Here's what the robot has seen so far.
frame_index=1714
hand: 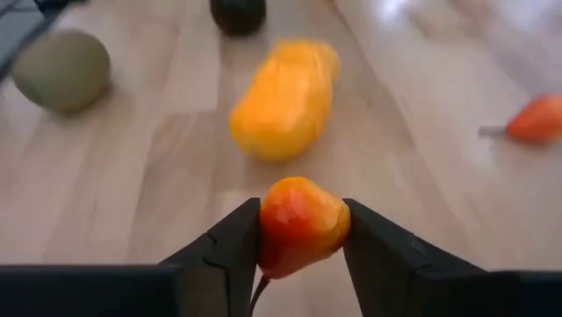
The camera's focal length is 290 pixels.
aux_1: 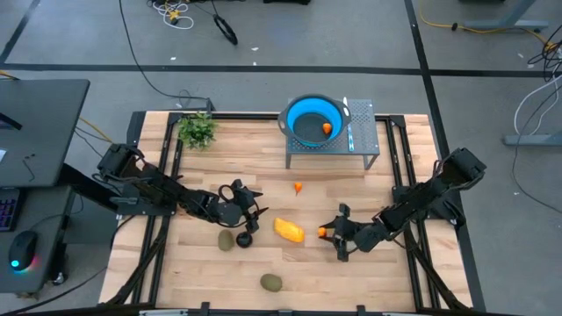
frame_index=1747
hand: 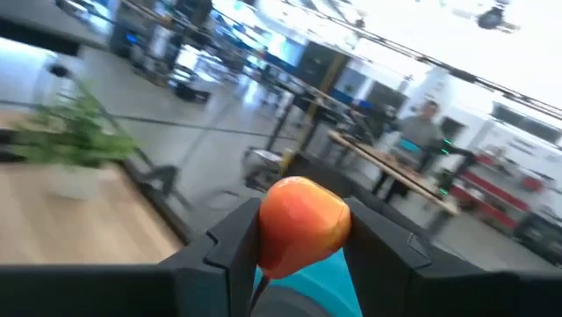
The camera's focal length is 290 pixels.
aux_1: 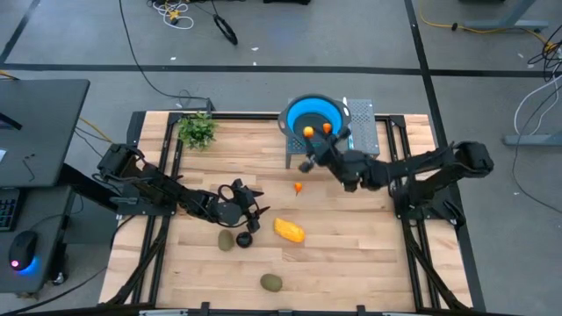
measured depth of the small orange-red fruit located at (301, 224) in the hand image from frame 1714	8 cm
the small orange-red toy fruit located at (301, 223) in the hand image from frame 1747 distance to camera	8 cm
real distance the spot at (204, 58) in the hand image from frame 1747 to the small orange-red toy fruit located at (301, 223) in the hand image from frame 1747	513 cm
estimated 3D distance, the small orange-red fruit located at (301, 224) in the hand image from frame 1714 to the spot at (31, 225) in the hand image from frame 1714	17 cm
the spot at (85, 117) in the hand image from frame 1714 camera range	23 cm
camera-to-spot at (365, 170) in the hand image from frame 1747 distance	363 cm
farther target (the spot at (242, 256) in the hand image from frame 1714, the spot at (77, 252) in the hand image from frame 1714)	The spot at (77, 252) in the hand image from frame 1714
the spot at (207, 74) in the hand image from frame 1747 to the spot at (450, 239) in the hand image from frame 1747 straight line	443 cm
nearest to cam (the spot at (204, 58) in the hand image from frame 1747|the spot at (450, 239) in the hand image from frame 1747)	The spot at (450, 239) in the hand image from frame 1747
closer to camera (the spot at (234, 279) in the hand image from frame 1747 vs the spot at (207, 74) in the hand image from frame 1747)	The spot at (234, 279) in the hand image from frame 1747
